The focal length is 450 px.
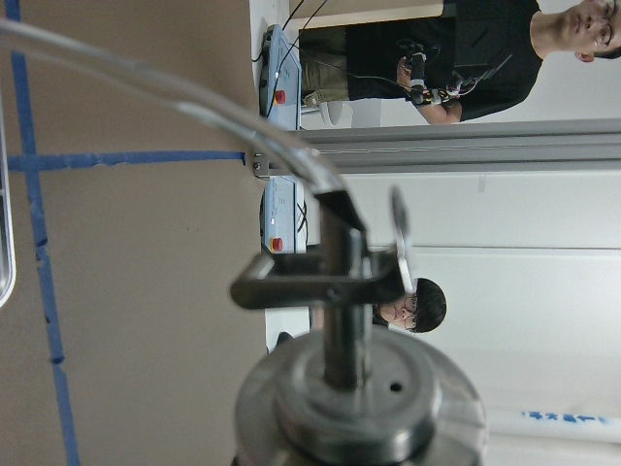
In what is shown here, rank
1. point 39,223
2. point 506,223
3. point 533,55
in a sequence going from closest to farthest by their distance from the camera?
point 39,223
point 533,55
point 506,223

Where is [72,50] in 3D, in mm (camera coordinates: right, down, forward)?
(-160, -121, 299)

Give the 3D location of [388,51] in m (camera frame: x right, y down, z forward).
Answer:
(0.252, -0.588, 1.470)

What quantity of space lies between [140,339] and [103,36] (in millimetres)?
241

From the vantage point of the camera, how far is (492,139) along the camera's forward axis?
0.554m

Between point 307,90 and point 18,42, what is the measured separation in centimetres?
139.3

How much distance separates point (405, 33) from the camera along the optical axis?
144.4 cm

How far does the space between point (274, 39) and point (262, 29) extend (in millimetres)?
33

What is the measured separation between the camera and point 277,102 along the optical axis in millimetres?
962

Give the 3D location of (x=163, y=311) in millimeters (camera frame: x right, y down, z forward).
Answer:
(-138, 74, 417)

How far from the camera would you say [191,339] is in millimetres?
470

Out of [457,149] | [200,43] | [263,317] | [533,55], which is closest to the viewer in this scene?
[200,43]

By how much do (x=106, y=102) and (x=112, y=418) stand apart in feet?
0.792

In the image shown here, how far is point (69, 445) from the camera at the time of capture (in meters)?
0.302

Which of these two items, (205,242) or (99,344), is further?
(205,242)

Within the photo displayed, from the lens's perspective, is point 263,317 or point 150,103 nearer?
point 150,103

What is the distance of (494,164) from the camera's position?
1.830ft

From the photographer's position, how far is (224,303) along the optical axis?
54.9 cm

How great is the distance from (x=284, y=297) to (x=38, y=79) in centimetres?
22.0

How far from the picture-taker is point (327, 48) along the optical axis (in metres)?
1.512

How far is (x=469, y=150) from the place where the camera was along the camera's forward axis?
56.2 cm

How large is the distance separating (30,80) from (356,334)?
244 millimetres

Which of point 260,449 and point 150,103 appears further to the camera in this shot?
point 150,103
